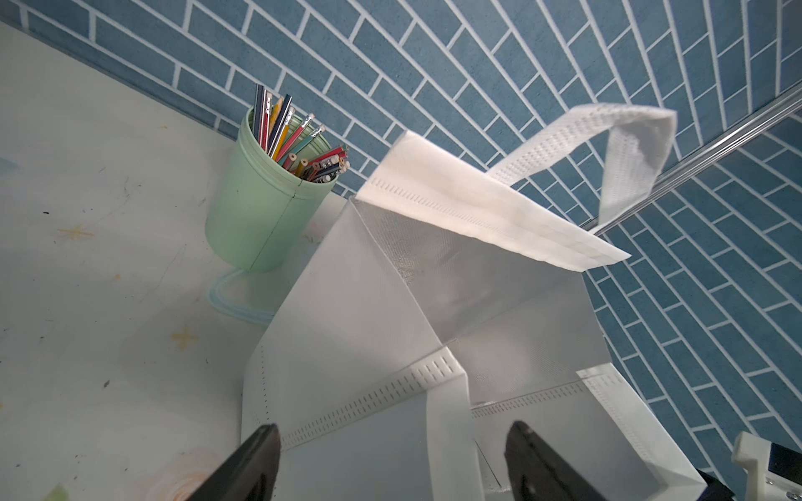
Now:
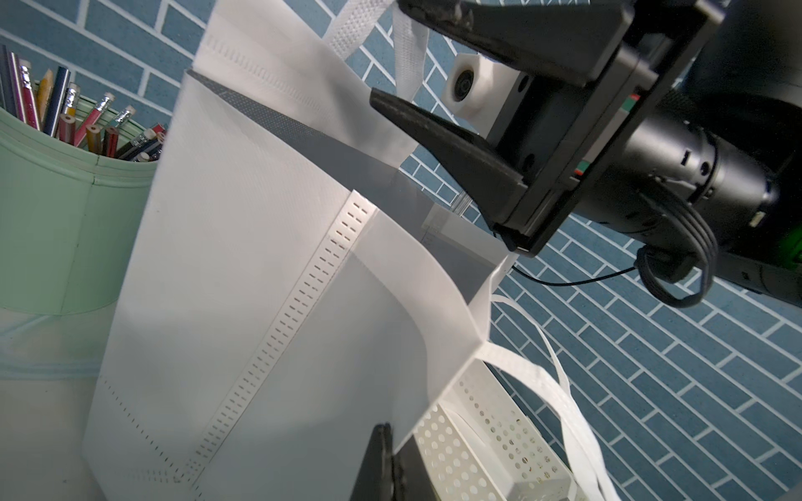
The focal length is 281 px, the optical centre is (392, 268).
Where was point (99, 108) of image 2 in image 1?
[303, 125]
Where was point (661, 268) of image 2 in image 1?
moved
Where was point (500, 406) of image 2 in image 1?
hidden
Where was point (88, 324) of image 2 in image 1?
[263, 281]
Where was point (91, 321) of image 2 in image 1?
[265, 279]
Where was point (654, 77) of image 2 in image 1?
out of view
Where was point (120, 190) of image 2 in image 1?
[307, 201]
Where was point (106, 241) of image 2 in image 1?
[288, 232]
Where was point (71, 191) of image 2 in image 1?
[279, 200]
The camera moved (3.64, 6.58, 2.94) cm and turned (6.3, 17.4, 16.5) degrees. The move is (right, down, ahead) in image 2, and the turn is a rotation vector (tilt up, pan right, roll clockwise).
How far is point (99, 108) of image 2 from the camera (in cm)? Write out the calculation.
In image 1: (303, 125)
Lens distortion: small, but non-square pixels can throw off triangulation
Depth ≈ 25.5 cm
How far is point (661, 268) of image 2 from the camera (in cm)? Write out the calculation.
In image 1: it moved, so can't triangulate
Depth ≈ 14.4 cm
